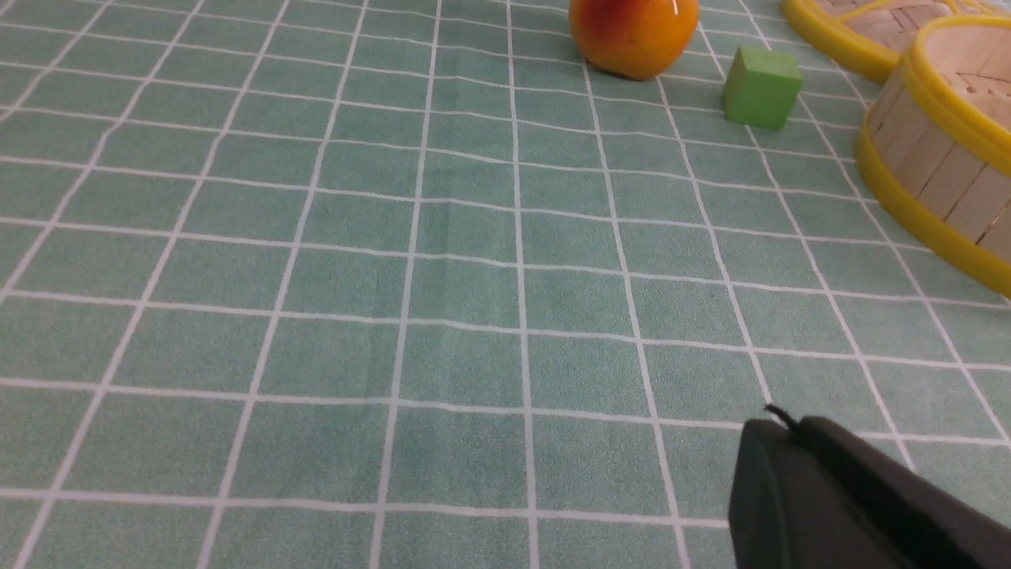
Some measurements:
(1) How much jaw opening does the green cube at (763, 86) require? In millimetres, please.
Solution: Probably around 44 mm.
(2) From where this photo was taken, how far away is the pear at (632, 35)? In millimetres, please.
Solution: The camera is 429 mm from the pear at (632, 35).
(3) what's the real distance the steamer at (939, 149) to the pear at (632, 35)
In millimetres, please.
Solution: roughly 179 mm
